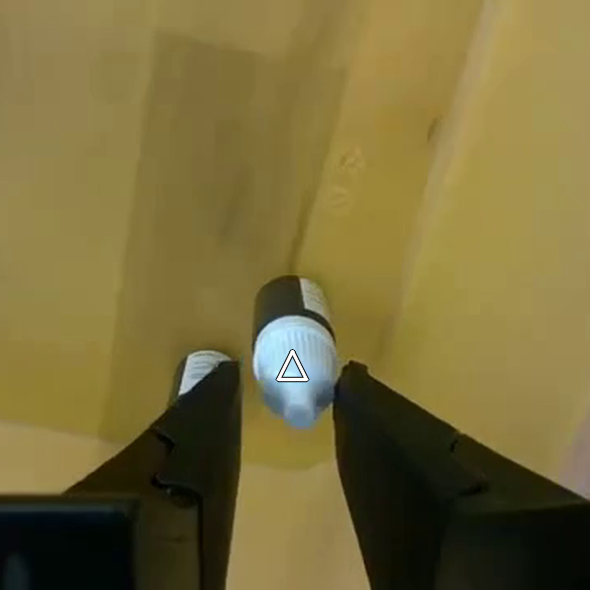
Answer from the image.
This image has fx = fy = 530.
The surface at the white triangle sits 1.0 centimetres from the gripper's fingertips.
